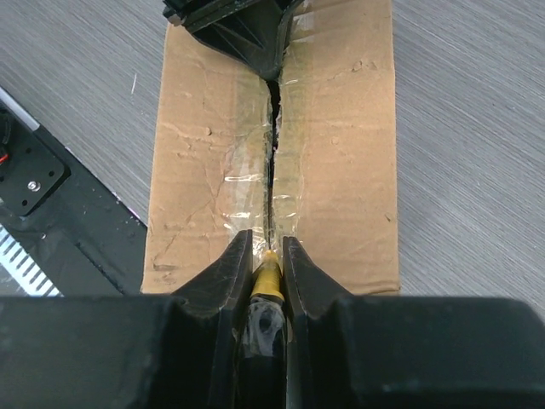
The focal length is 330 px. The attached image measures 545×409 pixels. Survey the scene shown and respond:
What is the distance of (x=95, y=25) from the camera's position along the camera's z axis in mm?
380

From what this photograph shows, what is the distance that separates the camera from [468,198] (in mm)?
300

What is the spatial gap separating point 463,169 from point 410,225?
0.235ft

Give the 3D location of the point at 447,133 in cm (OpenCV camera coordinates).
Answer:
(16.4, -6.7, 31.3)

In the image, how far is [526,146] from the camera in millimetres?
302

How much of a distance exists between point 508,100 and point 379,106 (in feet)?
0.599

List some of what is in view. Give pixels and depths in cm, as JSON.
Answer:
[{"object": "express box", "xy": [341, 128], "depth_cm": 21.9}]

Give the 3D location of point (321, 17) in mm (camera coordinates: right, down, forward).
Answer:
(34, -132, 235)

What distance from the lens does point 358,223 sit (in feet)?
0.679

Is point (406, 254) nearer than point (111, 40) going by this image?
Yes

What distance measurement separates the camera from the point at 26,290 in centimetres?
33.0

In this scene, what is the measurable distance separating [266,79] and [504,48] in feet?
0.825

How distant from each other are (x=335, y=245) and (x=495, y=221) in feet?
0.597

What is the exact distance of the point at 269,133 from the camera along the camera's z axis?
0.224 metres

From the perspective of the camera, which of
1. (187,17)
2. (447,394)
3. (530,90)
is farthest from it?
(530,90)

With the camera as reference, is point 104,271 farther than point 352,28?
Yes

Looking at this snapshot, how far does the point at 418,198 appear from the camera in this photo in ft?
1.003

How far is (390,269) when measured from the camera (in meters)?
0.200
